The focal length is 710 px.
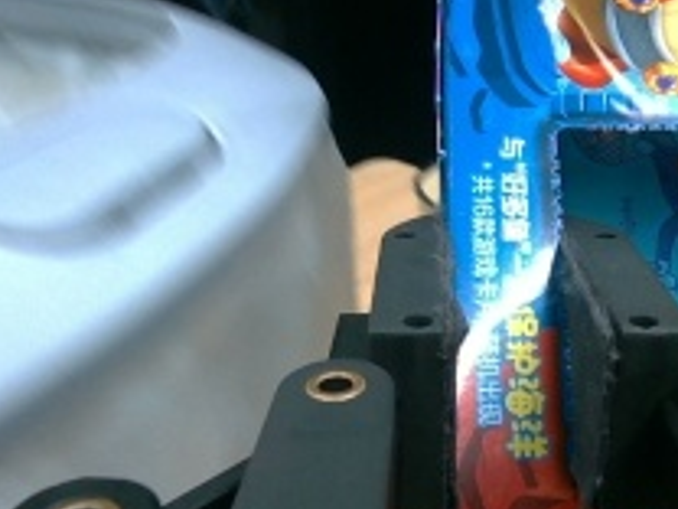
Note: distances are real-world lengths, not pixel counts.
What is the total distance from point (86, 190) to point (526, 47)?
6.1 centimetres

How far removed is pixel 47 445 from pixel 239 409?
0.135ft

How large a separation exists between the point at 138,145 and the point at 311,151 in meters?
0.03

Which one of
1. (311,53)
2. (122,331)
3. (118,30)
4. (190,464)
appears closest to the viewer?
(122,331)

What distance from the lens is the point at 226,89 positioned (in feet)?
0.43

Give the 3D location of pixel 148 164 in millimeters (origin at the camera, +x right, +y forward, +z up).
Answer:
(-25, 103, 12)

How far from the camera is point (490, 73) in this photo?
0.10 meters

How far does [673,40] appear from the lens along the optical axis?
94 millimetres

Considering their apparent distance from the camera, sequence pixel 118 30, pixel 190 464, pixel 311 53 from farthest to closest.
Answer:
pixel 311 53 > pixel 118 30 > pixel 190 464

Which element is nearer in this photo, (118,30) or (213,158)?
(213,158)

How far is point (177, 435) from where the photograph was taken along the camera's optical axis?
9.9 centimetres

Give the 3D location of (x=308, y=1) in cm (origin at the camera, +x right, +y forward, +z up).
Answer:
(-5.9, 157.3, 53.8)

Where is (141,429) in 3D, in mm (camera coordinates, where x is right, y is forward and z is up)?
(-24, 90, -22)

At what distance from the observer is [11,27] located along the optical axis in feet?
0.66

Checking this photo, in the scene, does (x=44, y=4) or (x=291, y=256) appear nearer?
(x=291, y=256)

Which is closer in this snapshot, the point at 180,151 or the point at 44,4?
the point at 180,151

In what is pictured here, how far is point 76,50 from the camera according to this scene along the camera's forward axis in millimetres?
195

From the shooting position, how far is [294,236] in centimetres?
12.0

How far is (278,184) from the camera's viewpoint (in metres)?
0.11

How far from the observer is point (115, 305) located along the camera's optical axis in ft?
0.27

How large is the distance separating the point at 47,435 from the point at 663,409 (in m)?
0.06
